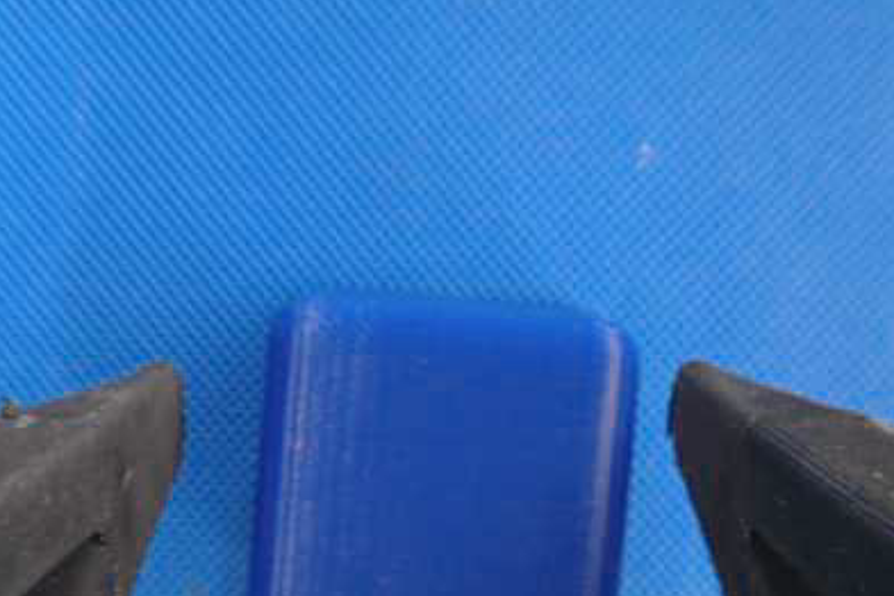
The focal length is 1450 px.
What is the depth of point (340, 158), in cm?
17.2
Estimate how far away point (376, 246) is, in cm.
17.3
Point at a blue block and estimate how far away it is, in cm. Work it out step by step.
Pixel: (440, 490)
Edge pixels: (257, 482), (626, 513)
Size in the image = sqrt((626 - 257)^2 + (513 - 482)^2) = 370 px
Real size ≈ 3.5 cm
Distance from the camera = focal length * real size / size in the image = 1450 * 3.5 / 370 = 13.7 cm
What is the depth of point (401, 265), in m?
0.17
